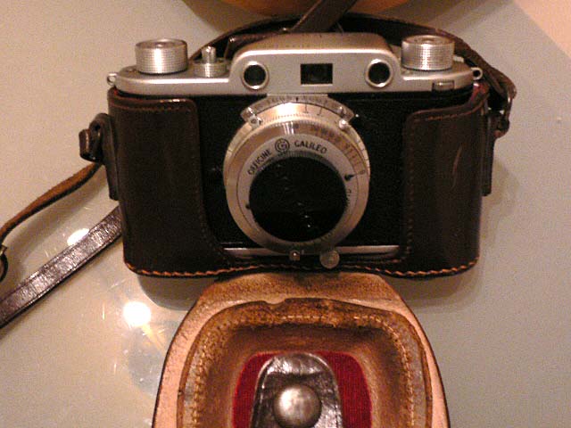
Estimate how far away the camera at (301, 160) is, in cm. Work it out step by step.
Opposite edges: (91, 130), (507, 130)
Actual span ~ 15.1 cm
Apparent span = 507 - 91 = 416 px
Focal length ~ 840 px
Distance from the camera = focal length * actual span / apparent span = 840 * 15.1 / 416 = 30.5 cm
